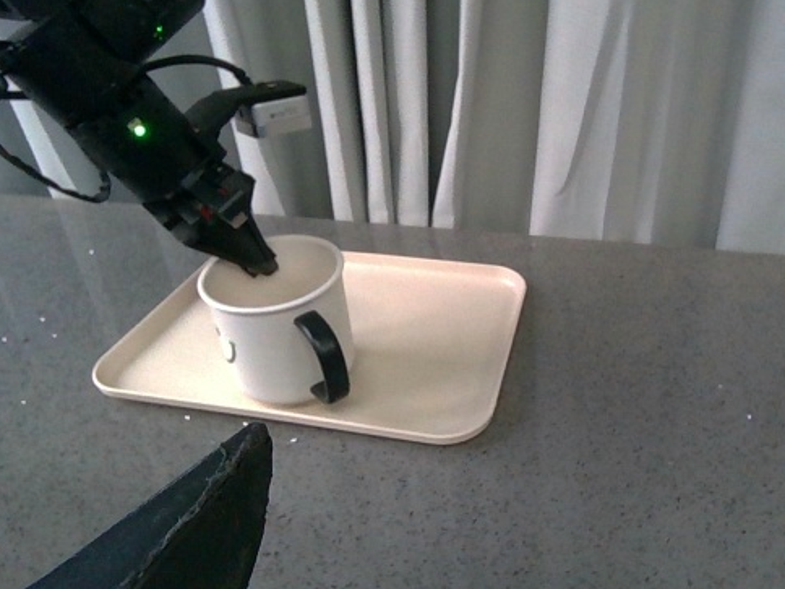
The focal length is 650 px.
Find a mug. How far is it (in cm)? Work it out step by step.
Position in the image: (283, 323)
Edges: (217, 330), (348, 314)
Apparent span = √((348 - 217)² + (330 - 314)²) = 132 px
Physical span ≈ 8.4 cm
Distance = focal length · physical span / apparent span = 650 · 8.4 / 132 = 41.4 cm
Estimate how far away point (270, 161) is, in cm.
70.3
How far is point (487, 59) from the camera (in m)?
0.604
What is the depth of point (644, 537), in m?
0.367
